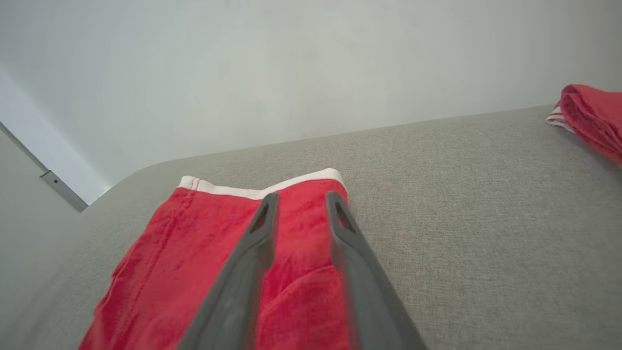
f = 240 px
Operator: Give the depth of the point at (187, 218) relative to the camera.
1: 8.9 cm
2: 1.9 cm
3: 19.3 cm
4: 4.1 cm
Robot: 3: 19.3 cm
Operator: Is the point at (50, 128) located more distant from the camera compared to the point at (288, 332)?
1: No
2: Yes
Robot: 2: Yes
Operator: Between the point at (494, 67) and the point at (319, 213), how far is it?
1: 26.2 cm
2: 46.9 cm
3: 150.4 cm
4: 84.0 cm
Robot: 2: 46.9 cm
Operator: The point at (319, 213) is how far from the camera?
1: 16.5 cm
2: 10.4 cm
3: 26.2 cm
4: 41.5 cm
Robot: 1: 16.5 cm
